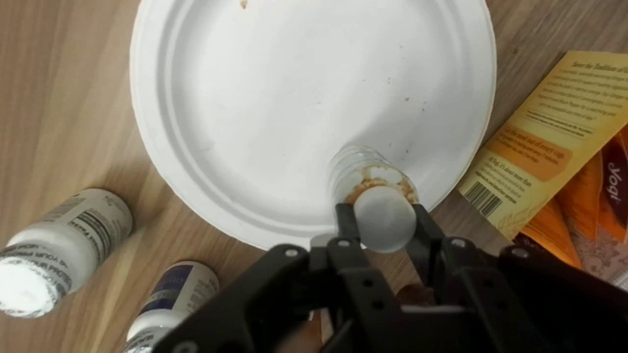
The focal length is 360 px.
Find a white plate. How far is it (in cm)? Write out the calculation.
Location: (294, 108)
Opposite edges: (139, 126), (486, 126)
Span in pixels = 486 - 139 = 347 px
Real span ≈ 21.6 cm
Depth = focal length × real span / span in pixels = 360 × 21.6 / 347 = 22.4 cm
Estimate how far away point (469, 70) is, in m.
0.220
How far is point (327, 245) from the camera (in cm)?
12.7
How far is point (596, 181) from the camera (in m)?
0.197
